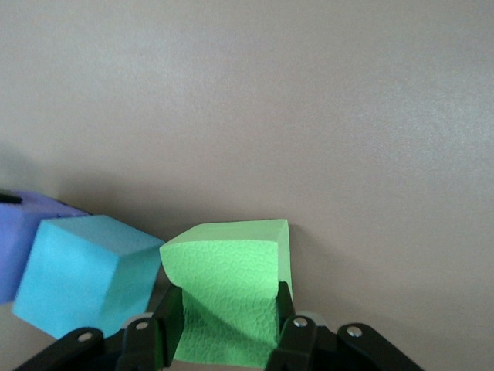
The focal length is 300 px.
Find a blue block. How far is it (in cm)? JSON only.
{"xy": [91, 270], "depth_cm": 17.0}
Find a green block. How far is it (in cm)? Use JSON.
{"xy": [228, 266], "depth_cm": 14.0}
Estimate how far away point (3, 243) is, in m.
0.185
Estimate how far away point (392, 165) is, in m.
0.185
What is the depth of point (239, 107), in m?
0.207
